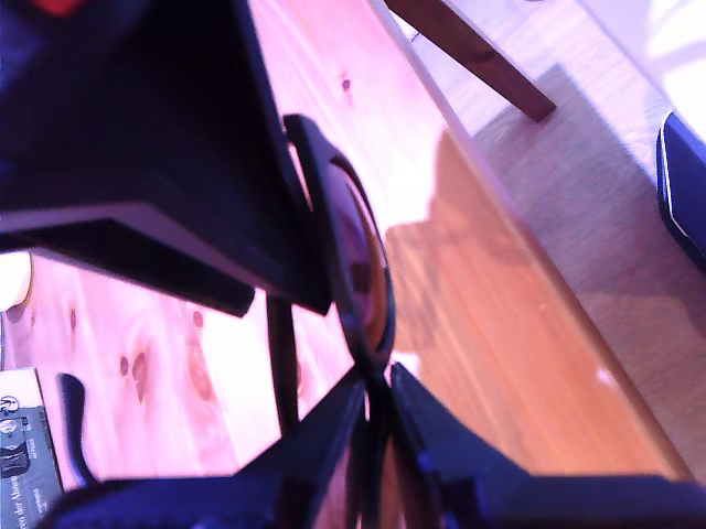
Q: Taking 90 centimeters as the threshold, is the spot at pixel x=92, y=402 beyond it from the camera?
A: no
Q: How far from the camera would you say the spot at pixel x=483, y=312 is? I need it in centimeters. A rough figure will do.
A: 22 centimeters
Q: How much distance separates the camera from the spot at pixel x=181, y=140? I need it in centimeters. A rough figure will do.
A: 8 centimeters
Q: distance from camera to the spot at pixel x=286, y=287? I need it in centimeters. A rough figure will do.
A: 11 centimeters
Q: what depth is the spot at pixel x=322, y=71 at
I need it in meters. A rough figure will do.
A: 0.29 meters
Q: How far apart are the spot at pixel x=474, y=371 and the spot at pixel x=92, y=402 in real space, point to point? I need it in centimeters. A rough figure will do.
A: 37 centimeters
